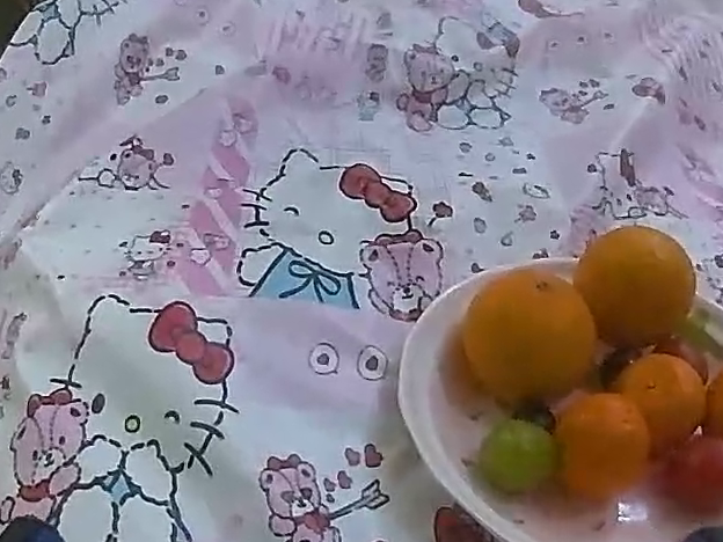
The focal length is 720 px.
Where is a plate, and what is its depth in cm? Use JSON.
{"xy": [625, 540], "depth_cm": 27.2}
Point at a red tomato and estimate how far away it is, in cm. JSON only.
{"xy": [708, 471], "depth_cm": 27.2}
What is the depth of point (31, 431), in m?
0.276
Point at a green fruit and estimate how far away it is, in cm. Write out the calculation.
Location: (515, 461)
Opposite edges: (483, 440), (551, 474)
Span in the image = √((551 − 483)² + (474 − 440)²) = 76 px
True span ≈ 3.2 cm
Depth = focal length × true span ÷ span in the image = 720 × 3.2 ÷ 76 = 30.3 cm
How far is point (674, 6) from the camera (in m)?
0.549
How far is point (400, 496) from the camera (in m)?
0.283
